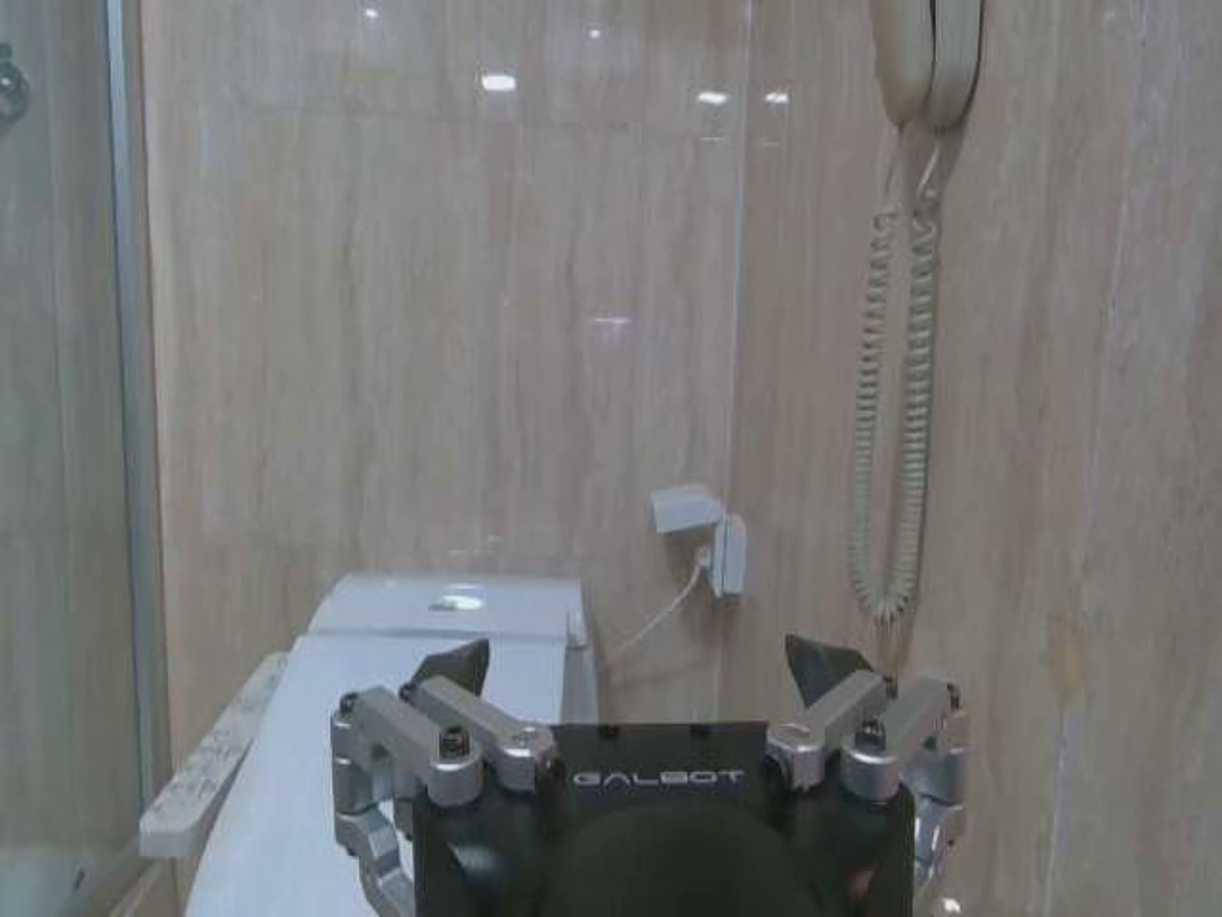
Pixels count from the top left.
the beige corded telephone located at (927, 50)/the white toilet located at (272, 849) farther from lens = The white toilet
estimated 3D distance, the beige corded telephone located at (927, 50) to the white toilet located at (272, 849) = 83.7 centimeters
